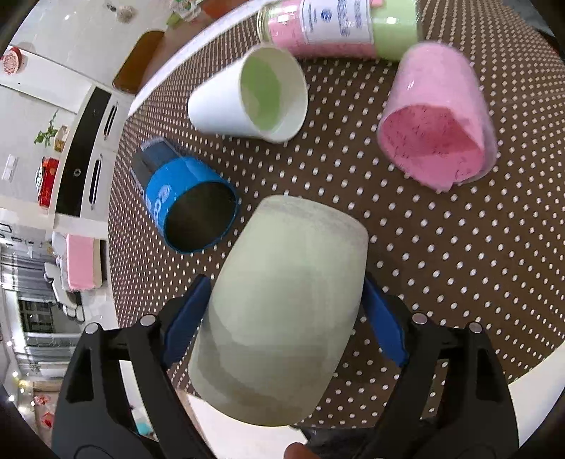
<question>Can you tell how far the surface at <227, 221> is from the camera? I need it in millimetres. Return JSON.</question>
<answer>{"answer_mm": 182}</answer>
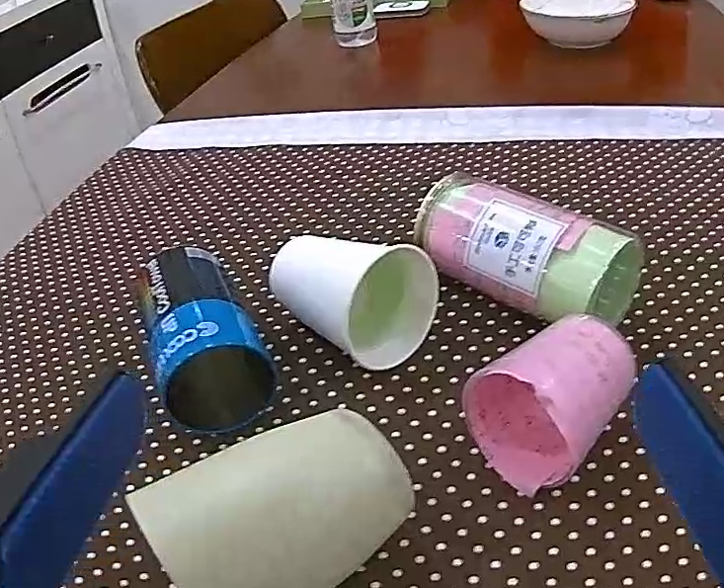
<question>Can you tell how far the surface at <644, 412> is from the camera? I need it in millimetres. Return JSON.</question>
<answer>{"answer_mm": 108}</answer>
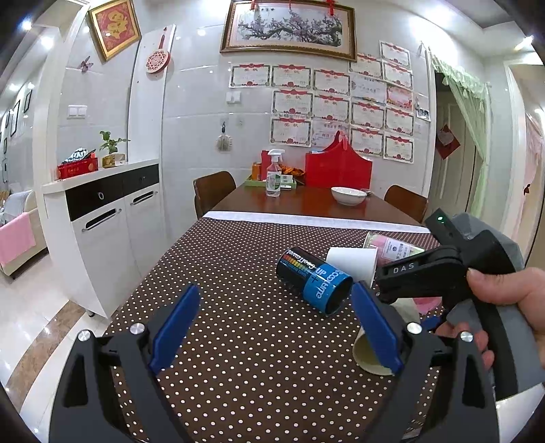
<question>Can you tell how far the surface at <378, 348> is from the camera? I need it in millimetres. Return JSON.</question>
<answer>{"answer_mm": 73}</answer>
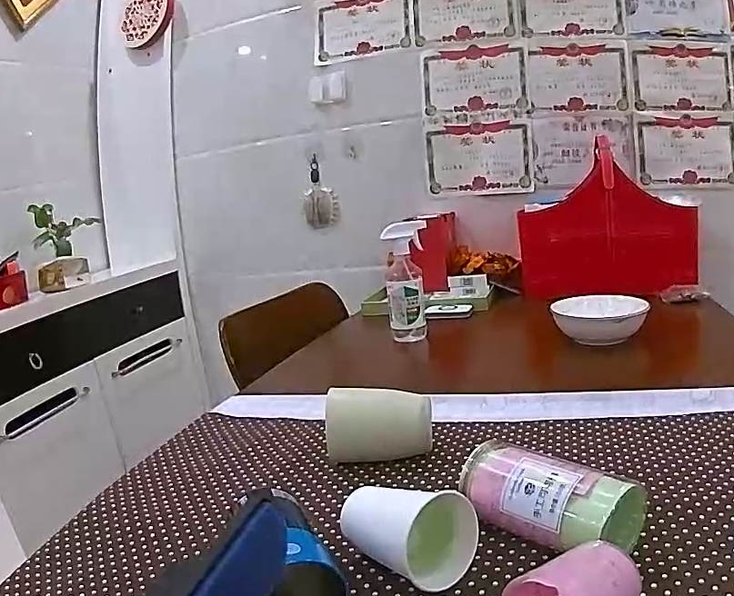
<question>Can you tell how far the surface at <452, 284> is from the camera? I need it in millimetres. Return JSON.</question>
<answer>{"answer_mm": 1358}</answer>
